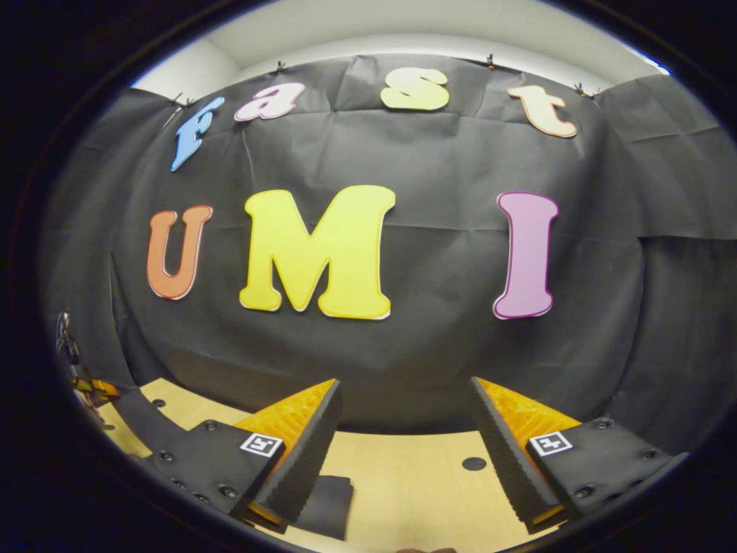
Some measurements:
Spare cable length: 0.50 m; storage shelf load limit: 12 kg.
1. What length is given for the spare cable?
0.50 m
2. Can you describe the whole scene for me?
A black sheet hangs as a backdrop, with colourful cut-out letters on it reading "Fast" above "UMI". Two black and orange gripper fingers, each with a small black and white square marker near it, reach in from the bottom over a light wooden surface. The round fisheye view has dark corners, and a pale ceiling shows at the top.
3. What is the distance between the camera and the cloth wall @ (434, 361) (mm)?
531 millimetres
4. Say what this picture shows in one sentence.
A fisheye view shows a two-fingered gripper in front of a black backdrop with colourful letters spelling "Fast UMI".
